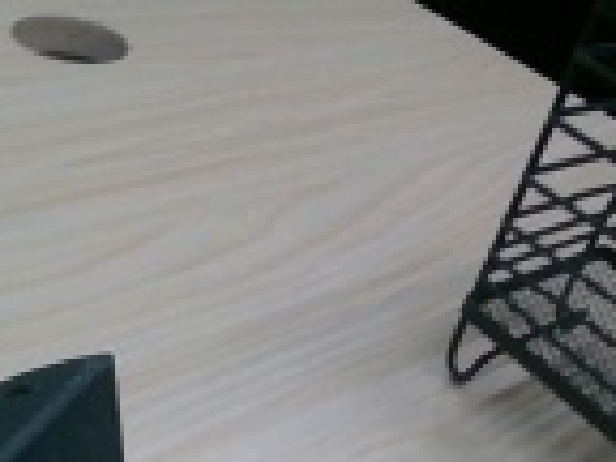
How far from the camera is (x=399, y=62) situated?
0.515m

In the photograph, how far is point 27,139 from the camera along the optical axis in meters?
0.361

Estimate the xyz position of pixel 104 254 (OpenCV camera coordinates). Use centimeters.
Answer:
(-6.4, 0.8, 31.2)

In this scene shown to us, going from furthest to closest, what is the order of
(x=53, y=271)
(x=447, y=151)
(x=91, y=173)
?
(x=447, y=151)
(x=91, y=173)
(x=53, y=271)

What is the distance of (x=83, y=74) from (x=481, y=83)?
0.704ft

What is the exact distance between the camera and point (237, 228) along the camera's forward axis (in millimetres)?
340

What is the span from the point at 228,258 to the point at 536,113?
24.3 centimetres

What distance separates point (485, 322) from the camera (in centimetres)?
26.5

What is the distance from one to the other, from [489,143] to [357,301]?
6.58 inches

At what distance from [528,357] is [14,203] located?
0.584ft

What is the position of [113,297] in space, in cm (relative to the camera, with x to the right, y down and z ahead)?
(-5.8, 2.1, 29.3)

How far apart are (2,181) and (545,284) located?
0.627 feet

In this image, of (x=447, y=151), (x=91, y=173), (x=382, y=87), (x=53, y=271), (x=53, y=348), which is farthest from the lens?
(x=382, y=87)

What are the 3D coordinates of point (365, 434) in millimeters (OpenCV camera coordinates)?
(17, 58, 263)

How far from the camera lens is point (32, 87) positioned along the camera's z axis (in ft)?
1.297

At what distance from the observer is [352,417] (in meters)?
0.268

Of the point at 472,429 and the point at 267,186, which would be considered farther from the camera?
the point at 267,186

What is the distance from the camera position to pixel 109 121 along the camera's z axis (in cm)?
38.5

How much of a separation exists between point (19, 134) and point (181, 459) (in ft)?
0.554

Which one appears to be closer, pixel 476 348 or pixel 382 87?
pixel 476 348

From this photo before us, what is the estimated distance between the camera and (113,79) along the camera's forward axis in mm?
420

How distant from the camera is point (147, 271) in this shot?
307 millimetres

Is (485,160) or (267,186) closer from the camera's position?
(267,186)
